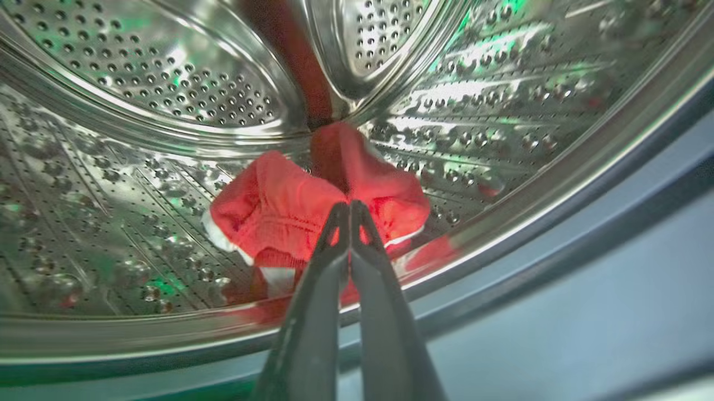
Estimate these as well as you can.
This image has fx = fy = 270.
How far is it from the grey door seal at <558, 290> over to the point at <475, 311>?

0.044 m

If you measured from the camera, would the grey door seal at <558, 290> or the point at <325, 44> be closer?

the grey door seal at <558, 290>

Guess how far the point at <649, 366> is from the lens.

0.108 m

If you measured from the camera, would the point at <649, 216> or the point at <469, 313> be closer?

the point at <649, 216>

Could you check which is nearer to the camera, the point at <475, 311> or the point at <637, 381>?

the point at <637, 381>

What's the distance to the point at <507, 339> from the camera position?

0.146 m

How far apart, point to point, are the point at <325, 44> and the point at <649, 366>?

0.385 m

